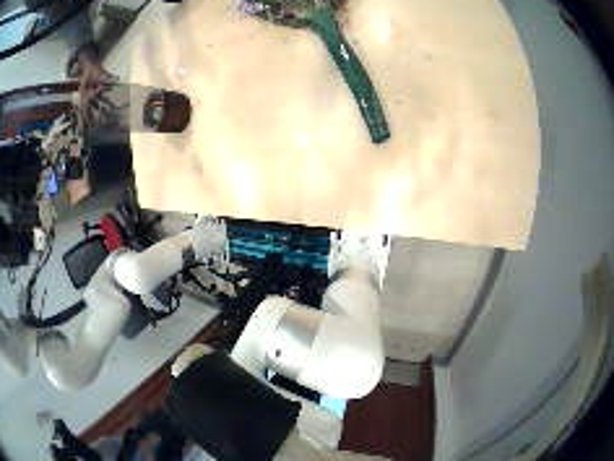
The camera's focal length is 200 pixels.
If I'm looking through this camera, how far away is the vase at (162, 108)? (Unit: centimetres)
Answer:
33.9 centimeters
Which one is deeper in the image, the spot at (417, 178) or the spot at (284, 175)?
Answer:
the spot at (284, 175)
How much is the distance from the spot at (417, 178) to the vase at (162, 108)? (Unit: centimetres)
Answer:
57.7 centimeters
So how far is the spot at (271, 160) from the spot at (313, 76)? (Unit: centimetres)
Answer:
19.5 centimeters
What depth would a depth sensor at the camera report for the spot at (110, 279)? (Unit: centimetres)
Answer:
30.9 centimeters
How far is the spot at (344, 251) beyond the spot at (305, 326) as seen from the camera? (Unit: centimetres)
Answer:
23.7 centimeters
